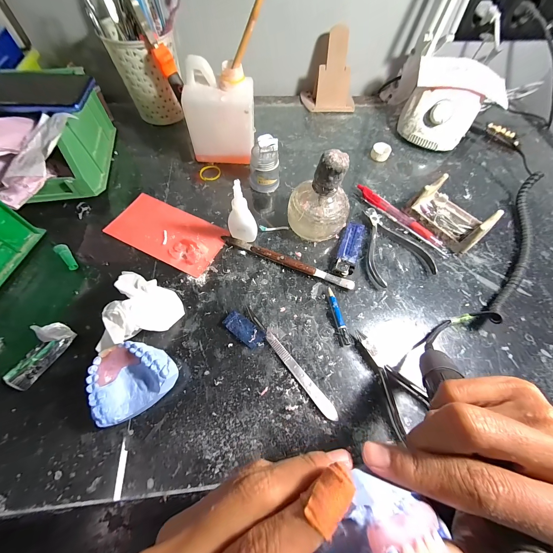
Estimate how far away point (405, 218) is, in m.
0.328
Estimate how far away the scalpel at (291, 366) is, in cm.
24.2
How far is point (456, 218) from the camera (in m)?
0.300
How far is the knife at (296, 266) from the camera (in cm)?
29.3
